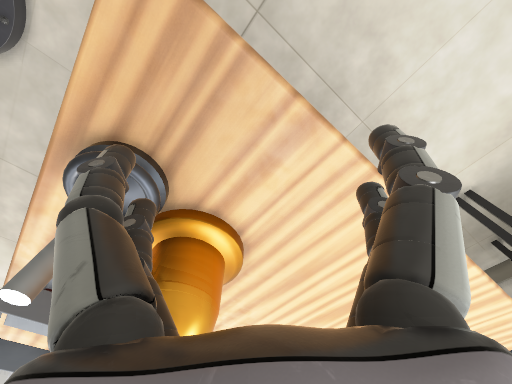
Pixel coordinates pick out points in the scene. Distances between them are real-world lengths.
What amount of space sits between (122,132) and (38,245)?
0.26m

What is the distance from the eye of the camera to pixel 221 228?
0.30m

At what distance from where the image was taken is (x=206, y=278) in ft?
0.87

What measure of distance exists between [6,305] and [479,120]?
1.58m

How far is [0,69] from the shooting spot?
856mm

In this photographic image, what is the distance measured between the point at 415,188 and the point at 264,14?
0.94 metres

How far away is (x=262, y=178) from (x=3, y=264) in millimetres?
2132

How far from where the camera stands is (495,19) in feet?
2.57

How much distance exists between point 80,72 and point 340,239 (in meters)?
0.38

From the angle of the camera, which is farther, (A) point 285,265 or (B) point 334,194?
(A) point 285,265

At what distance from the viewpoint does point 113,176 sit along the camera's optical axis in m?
0.10

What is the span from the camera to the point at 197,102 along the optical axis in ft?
0.75

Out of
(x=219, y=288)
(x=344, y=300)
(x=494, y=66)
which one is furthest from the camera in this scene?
(x=494, y=66)

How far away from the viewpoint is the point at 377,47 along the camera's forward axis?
826 mm

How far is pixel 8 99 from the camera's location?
0.92m

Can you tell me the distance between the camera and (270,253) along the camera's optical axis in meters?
0.36

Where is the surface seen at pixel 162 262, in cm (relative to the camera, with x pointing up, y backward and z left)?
(-8.4, -26.4, 11.2)

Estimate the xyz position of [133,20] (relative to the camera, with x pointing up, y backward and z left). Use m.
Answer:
(0.149, -0.192, 0.107)

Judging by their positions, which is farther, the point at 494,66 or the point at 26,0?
the point at 494,66

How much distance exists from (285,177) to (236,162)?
0.211 ft

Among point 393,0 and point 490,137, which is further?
point 490,137

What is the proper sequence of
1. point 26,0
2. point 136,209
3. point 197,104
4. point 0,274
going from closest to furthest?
1. point 136,209
2. point 197,104
3. point 26,0
4. point 0,274

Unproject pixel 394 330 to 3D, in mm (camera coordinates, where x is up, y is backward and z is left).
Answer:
(-22, -36, -22)
